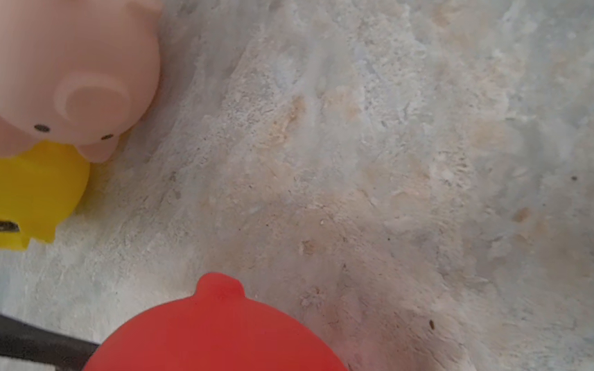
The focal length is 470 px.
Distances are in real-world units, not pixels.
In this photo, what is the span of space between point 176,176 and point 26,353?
5.50 inches

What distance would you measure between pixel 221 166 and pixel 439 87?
136mm

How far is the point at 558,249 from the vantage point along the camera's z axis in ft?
0.47

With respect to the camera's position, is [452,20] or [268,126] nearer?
[452,20]

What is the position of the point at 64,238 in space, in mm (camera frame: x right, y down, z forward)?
(-196, 44, 405)

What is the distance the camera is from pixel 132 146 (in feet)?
1.12

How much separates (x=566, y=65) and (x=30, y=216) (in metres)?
0.33

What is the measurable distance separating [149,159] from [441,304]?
0.744 feet

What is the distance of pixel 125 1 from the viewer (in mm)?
281

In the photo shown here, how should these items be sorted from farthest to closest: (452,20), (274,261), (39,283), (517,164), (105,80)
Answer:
(39,283)
(105,80)
(274,261)
(452,20)
(517,164)

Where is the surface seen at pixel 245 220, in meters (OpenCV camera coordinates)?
(-0.027, 0.018, 0.251)

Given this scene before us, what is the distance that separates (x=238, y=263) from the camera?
0.25m

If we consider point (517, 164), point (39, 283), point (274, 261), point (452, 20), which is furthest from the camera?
point (39, 283)

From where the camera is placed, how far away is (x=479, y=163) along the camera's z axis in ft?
0.54

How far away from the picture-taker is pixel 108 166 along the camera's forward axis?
0.36m

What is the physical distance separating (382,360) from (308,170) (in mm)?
88

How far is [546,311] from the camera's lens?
14.4 centimetres

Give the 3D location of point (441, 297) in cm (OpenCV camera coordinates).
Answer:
(5.4, 3.9, 16.9)

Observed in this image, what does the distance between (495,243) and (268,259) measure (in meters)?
0.11

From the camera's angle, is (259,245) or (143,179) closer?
(259,245)

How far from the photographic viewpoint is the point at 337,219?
20.7 cm

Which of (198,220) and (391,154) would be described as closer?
(391,154)

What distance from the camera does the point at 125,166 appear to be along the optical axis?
1.137 feet
